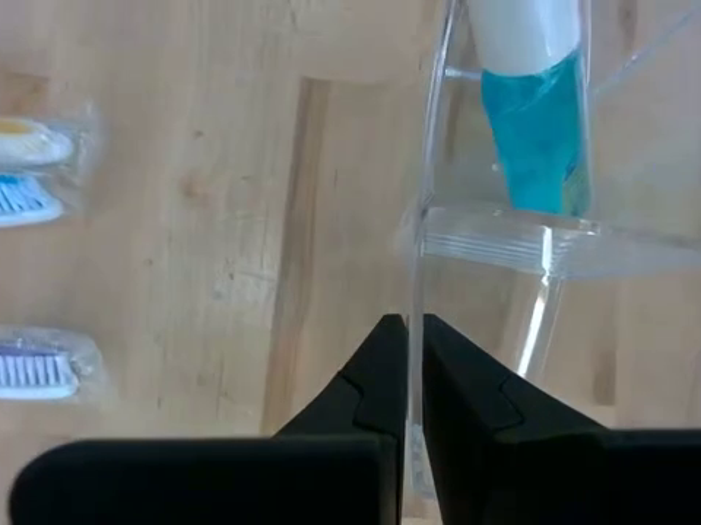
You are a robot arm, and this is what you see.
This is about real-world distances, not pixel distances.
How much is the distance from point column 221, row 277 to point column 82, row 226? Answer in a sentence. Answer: My estimate is 5.2cm.
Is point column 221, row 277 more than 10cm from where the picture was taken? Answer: Yes
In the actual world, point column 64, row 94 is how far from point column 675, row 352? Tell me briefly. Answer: approx 25.4cm
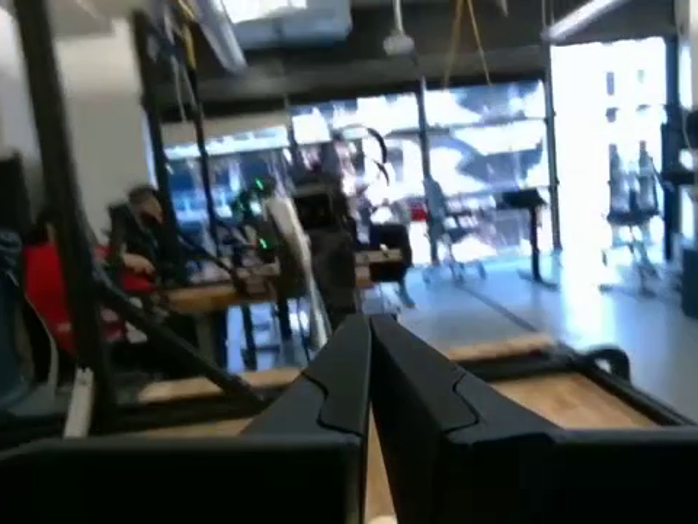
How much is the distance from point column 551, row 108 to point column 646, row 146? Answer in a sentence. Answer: My estimate is 90.7cm.
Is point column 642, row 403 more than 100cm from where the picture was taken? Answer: No
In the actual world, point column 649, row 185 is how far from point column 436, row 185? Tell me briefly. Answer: approx 185.3cm
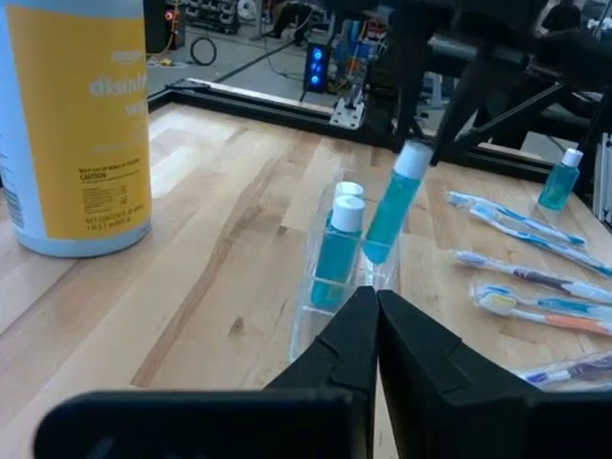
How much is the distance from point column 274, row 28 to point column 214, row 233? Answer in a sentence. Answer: My estimate is 489.7cm.
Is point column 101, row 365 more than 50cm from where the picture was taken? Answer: No
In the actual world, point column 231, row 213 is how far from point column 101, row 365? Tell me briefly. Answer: approx 21.8cm
